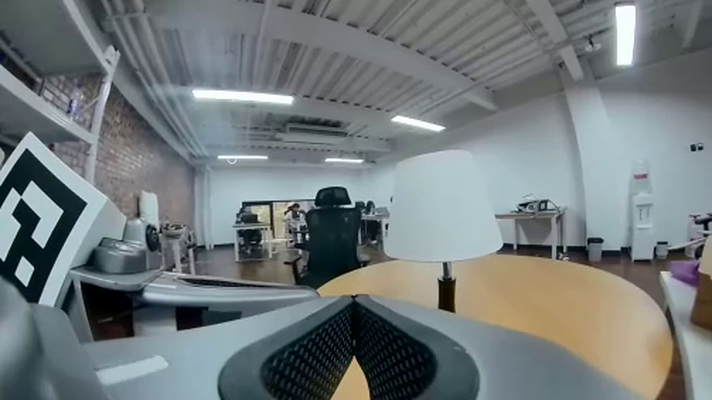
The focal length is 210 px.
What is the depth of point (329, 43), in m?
1.98
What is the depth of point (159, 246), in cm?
251.8
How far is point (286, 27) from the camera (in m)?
1.76
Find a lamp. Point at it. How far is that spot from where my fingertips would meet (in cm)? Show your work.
Where the fingertips would meet: pixel (340, 286), depth ≈ 10.7 cm
Lamp: pixel (443, 219), depth ≈ 30.1 cm
Ahead = object depth − fingertip depth = 30.1 − 10.7 = 19.4 cm
Right of the fingertips ≈ 14.2 cm
Down from the fingertips ≈ -0.4 cm
Distance = √(ahead² + right² + down²) = √(19.4² + 14.2² + (-0.4)²) = 24.0 cm
